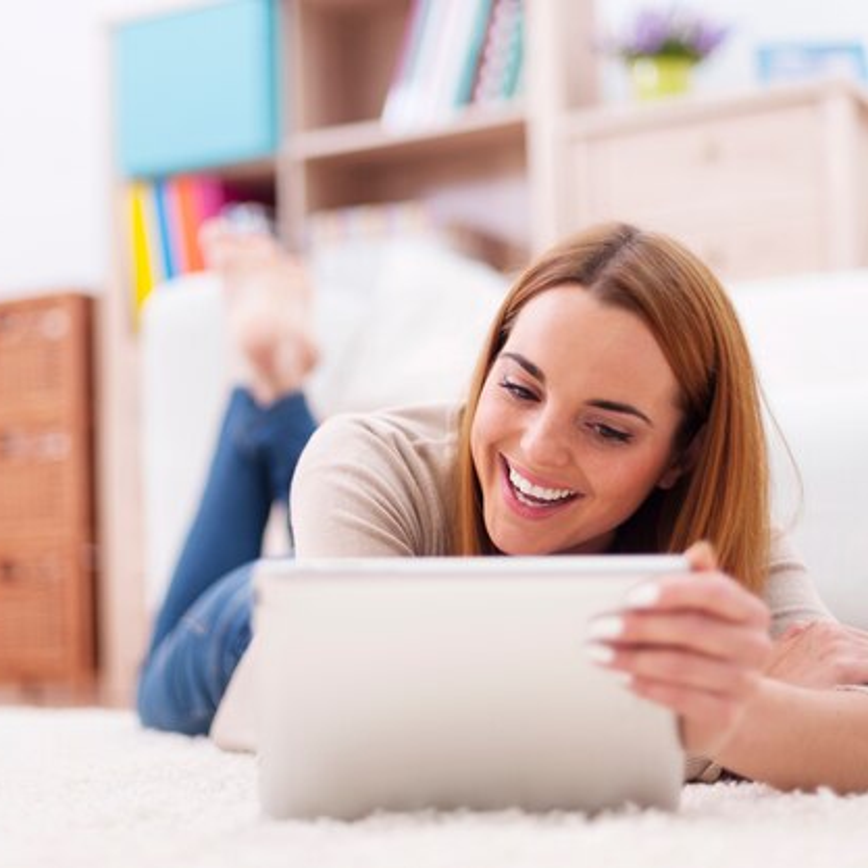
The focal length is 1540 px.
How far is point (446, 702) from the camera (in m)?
0.80
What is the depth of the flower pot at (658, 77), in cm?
286.3
